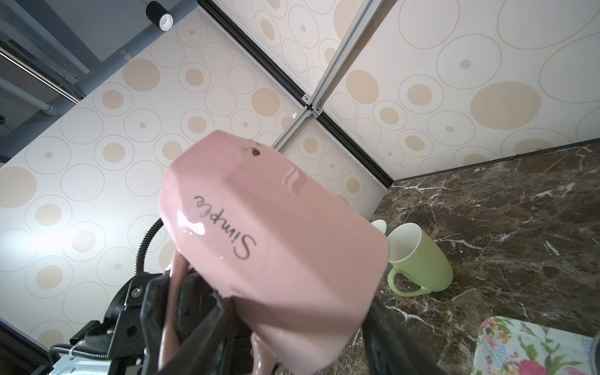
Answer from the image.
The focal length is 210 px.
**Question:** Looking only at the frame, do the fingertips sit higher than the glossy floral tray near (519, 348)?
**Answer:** Yep.

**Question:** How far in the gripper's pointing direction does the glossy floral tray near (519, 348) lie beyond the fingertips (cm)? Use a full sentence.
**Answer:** For the fingertips to be even with the glossy floral tray near (519, 348), the arm must advance 7.8 cm.

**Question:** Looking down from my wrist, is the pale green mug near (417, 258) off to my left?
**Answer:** nope

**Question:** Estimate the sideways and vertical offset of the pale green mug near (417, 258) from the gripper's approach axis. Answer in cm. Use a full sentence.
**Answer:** The sideways and vertical offset from the gripper's axis to the pale green mug near (417, 258) is 19.9 cm to the right and 17.1 cm down.

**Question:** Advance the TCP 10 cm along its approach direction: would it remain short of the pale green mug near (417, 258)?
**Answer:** yep

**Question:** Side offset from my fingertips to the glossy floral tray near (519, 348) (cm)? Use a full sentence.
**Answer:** The lateral offset of the glossy floral tray near (519, 348) from the gripper fingertips is 26.8 cm to the right.

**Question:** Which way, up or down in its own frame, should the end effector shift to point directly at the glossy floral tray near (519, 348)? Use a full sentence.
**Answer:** In gripper coordinates, the vertical direction toward the glossy floral tray near (519, 348) is down.

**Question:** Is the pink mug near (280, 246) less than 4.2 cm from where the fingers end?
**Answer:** yep

